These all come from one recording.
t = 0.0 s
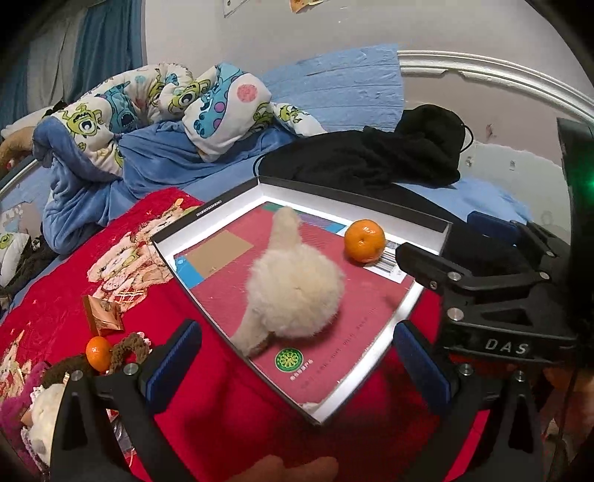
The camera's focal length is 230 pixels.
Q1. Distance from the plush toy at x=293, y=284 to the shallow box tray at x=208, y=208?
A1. 26.5 centimeters

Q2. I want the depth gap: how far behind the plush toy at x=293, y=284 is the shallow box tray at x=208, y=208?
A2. 20.9 centimeters

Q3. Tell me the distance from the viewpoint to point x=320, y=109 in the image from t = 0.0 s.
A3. 77.7 centimeters

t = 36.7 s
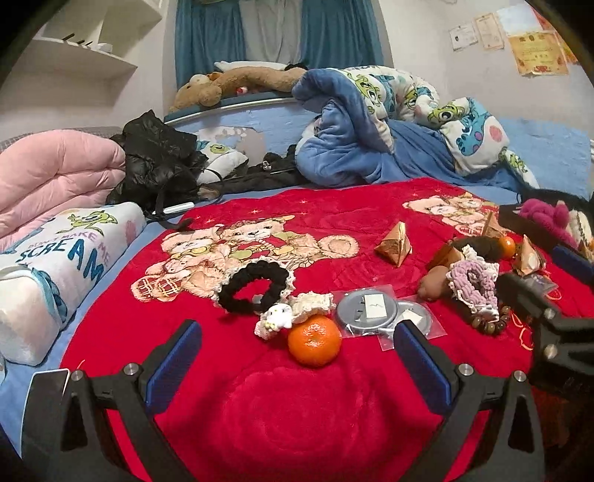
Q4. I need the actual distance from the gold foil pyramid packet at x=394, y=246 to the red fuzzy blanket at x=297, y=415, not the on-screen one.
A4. 23.3 centimeters

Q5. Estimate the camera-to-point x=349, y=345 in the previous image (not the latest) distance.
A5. 15.0 centimeters

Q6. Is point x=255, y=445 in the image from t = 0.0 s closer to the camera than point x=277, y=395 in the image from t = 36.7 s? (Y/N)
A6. Y

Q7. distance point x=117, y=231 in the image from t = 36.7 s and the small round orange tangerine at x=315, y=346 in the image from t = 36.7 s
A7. 52.0 centimeters

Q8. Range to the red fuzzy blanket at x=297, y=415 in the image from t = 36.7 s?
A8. 11.7 centimeters

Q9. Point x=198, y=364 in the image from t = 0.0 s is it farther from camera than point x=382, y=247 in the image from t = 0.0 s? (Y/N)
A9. N

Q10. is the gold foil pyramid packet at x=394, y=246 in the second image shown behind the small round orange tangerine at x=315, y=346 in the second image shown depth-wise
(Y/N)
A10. Y

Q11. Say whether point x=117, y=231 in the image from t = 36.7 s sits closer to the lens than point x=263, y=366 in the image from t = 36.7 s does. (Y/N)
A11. N

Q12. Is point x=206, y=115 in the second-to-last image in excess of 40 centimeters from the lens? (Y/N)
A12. Y

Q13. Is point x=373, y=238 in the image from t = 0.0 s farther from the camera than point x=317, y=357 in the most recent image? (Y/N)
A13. Y

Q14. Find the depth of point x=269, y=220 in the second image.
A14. 48.7 centimeters

